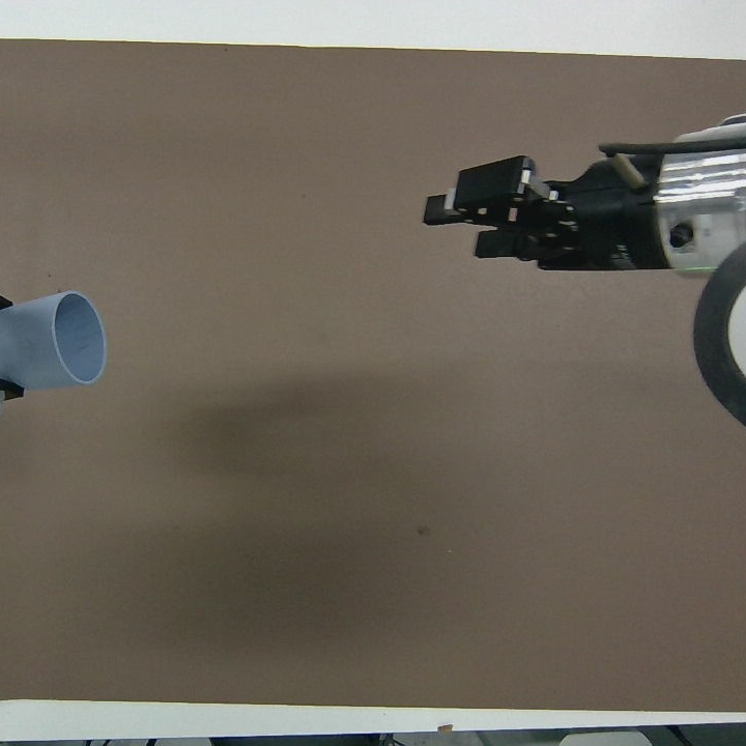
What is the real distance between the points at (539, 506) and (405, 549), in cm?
16.8
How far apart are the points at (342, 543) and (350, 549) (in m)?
0.01
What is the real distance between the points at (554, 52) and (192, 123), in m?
0.46
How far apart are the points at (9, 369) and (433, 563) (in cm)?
53.2
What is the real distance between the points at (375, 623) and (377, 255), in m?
0.44
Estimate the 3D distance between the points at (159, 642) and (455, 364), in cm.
48.0
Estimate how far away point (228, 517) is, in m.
0.84
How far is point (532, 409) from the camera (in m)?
0.85
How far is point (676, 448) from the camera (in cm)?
84.6
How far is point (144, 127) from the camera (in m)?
0.88
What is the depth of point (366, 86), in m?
0.88
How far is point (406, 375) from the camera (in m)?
0.85
